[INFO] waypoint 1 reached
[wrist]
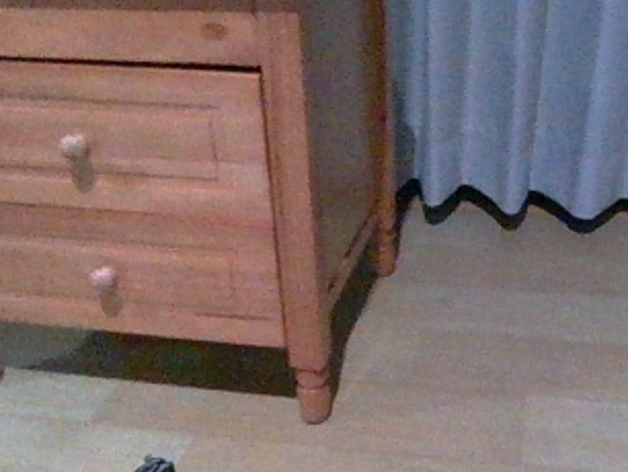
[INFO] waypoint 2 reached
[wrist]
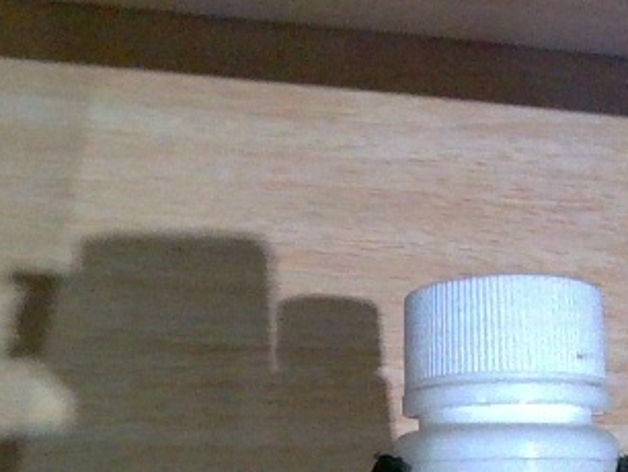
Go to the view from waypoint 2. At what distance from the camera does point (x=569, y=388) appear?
90 millimeters
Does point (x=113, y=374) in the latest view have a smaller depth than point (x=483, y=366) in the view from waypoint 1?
Yes
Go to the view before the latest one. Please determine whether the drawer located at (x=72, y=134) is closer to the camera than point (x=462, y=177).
Yes
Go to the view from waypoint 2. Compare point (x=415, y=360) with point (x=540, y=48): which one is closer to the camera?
Point (x=415, y=360)
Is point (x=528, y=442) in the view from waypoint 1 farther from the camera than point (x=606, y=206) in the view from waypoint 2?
Yes
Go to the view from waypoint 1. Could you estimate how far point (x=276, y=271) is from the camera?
830 millimeters
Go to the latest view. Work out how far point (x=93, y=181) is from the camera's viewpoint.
236 millimeters
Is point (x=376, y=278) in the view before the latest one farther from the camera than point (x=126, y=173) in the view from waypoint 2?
Yes
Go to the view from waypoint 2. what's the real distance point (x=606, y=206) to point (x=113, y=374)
144 millimeters
